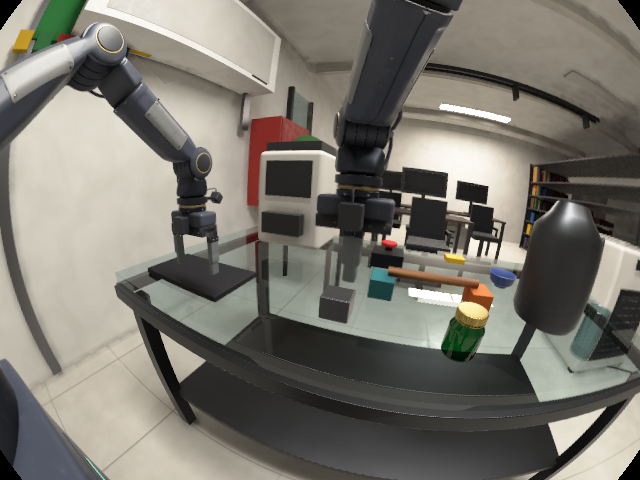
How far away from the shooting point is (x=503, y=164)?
501.0 centimetres

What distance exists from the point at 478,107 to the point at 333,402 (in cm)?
584.1

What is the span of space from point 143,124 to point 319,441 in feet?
3.15

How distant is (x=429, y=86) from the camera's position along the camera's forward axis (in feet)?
11.26

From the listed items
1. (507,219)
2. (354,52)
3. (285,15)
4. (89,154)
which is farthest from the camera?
(507,219)

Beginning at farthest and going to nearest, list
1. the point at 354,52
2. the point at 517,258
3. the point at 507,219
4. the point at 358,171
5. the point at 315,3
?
the point at 507,219 > the point at 517,258 > the point at 354,52 > the point at 315,3 > the point at 358,171

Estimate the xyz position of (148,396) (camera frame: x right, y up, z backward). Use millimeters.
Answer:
(-901, -822, -771)

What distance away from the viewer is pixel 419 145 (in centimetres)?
580.9

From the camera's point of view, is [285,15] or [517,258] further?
[517,258]

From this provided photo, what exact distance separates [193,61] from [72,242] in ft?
4.76

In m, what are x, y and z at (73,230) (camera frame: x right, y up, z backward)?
(-1.425, 0.055, -0.781)

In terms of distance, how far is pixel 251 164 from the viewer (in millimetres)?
2324

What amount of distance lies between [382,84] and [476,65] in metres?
3.95

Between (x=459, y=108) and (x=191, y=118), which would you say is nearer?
(x=191, y=118)

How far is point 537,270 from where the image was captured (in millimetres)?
369

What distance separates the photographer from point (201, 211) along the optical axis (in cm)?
43.6

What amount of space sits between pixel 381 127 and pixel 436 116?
19.482 ft

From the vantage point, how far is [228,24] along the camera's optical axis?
3.658 feet

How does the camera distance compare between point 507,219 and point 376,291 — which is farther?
point 507,219

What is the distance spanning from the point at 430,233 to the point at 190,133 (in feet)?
8.28

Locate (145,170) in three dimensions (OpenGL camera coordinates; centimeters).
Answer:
(-121.4, 48.4, -123.2)

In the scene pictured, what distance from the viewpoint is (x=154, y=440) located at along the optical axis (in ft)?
1.80

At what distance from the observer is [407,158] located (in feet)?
19.74
